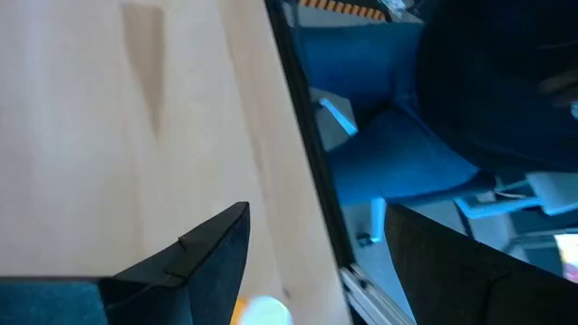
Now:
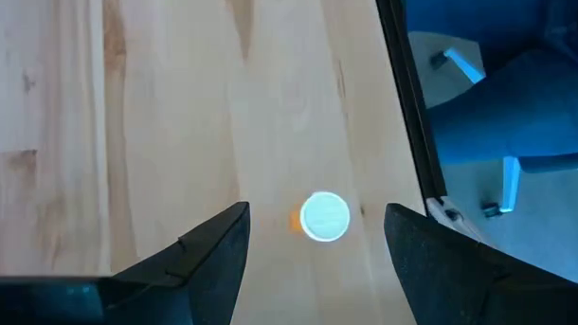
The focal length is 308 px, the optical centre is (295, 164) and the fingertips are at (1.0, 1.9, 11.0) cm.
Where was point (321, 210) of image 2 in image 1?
[260, 320]
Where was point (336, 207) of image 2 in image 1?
[275, 314]
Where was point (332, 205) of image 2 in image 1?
[270, 312]
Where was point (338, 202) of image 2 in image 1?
[276, 305]
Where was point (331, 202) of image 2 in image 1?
[269, 308]
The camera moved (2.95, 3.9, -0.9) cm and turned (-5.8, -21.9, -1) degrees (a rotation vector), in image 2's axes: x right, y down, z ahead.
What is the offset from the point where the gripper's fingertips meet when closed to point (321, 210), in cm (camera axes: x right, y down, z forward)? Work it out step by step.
In image 1: (260, 320)
Lens distortion: small
With the camera's turn undone = (260, 320) rotated by (5.8, 21.9, 1) degrees = (376, 287)
Disparity in y = 287 - 210 = 77 px
Pixels from centre = 287 - 164 = 123 px
Depth = (focal length * move down - pixels from centre * move ahead) / disparity = (308 * 3.9 - 123 * (-0.9)) / 77 = (1201.2 - (-110.7)) / 77 = 1311.9 / 77 = 17.0 cm
Right of the camera = (x - centre x) * depth / focal length = (321 - 295) * 17.0 / 308 = 1.4 cm
Down from the camera = (y - centre y) * depth / focal length = (210 - 164) * 17.0 / 308 = 2.5 cm
Offset = (right, down, depth) - fingertips = (1.4, 2.5, 17.0) - (1.0, 1.9, 11.0) = (0.4, 0.6, 6.0) cm
Would closing now pinch that exact spot? no
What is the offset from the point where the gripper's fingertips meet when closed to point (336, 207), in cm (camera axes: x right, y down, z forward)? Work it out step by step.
In image 1: (275, 314)
Lens distortion: small
With the camera's turn undone = (275, 314) rotated by (5.8, 21.9, 1) degrees = (392, 284)
Disparity in y = 284 - 207 = 77 px
Pixels from centre = 284 - 164 = 120 px
Depth = (focal length * move down - pixels from centre * move ahead) / disparity = (308 * 3.9 - 120 * (-0.9)) / 77 = (1201.2 - (-108)) / 77 = 1309.2 / 77 = 17.0 cm
Right of the camera = (x - centre x) * depth / focal length = (336 - 295) * 17.0 / 308 = 2.3 cm
Down from the camera = (y - centre y) * depth / focal length = (207 - 164) * 17.0 / 308 = 2.4 cm
Offset = (right, down, depth) - fingertips = (2.3, 2.4, 17.0) - (1.0, 1.9, 11.0) = (1.3, 0.5, 6.0) cm
Would closing now pinch that exact spot? no
